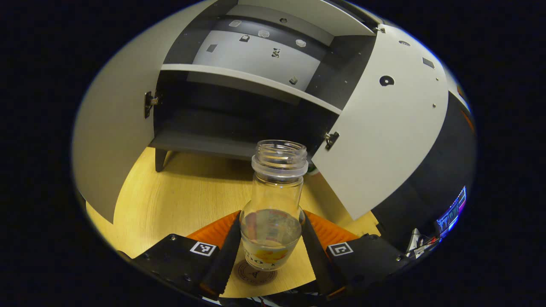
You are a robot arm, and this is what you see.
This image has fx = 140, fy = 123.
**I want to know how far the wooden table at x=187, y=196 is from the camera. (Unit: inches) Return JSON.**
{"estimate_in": 10.8}

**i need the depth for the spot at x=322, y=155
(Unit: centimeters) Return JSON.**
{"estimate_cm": 35.9}

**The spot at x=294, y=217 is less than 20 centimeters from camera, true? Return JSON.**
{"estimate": true}

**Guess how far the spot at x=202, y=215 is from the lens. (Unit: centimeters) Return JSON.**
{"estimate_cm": 25.3}

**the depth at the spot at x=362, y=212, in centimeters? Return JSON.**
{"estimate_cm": 22.4}

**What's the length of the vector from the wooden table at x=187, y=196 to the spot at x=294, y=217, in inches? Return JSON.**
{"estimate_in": 11.2}

